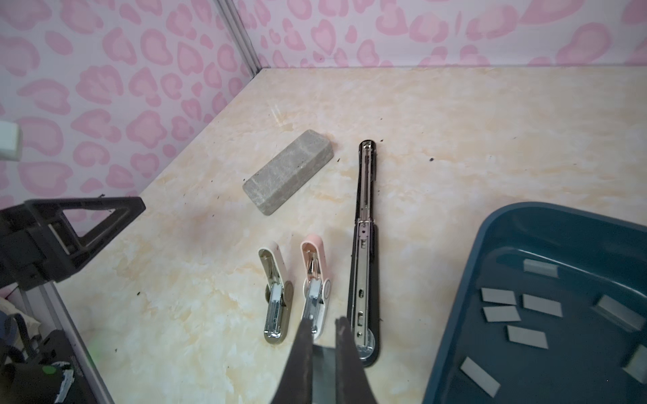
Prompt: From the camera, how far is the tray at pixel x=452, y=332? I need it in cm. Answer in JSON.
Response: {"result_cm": 17.2}

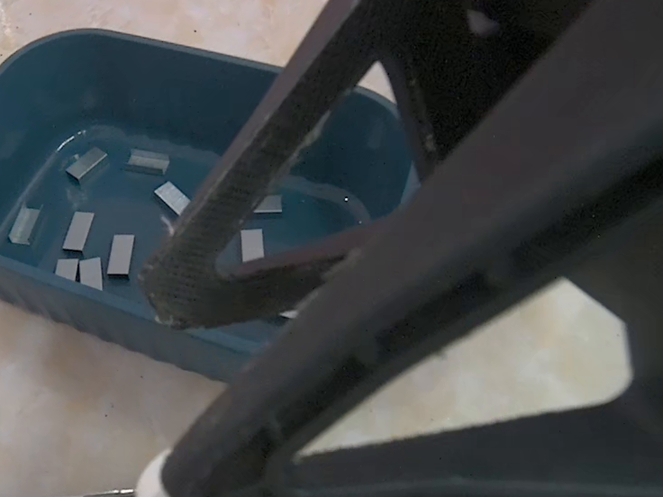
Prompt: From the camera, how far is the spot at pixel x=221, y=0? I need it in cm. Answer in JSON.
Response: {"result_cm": 50.1}

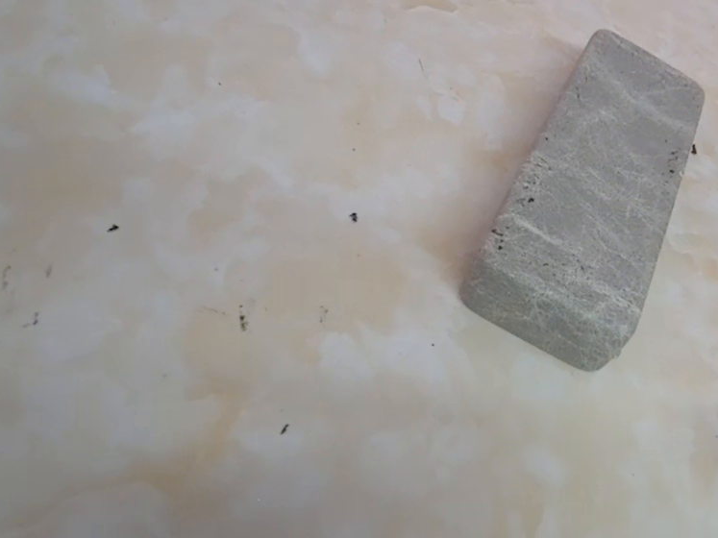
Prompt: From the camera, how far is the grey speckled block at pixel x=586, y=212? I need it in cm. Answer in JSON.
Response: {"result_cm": 24.3}

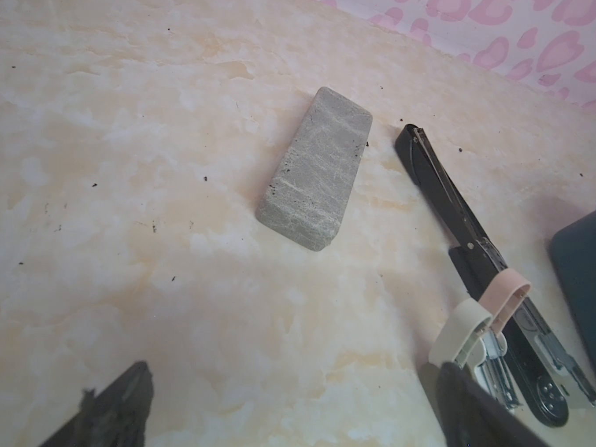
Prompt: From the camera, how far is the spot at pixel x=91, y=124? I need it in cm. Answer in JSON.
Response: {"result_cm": 24.0}

